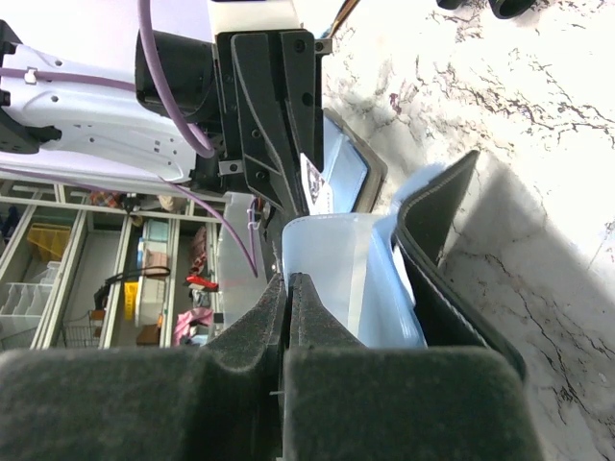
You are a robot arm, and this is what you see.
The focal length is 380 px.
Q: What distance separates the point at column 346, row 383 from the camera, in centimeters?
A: approx. 3.2 centimeters
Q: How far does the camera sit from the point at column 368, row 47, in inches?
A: approx. 13.5 inches
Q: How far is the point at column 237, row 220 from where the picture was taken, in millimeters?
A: approx. 894 millimeters
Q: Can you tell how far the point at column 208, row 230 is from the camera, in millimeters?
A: approx. 3175 millimeters
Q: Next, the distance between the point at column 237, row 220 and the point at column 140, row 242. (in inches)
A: approx. 84.0 inches
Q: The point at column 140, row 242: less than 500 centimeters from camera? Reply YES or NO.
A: YES
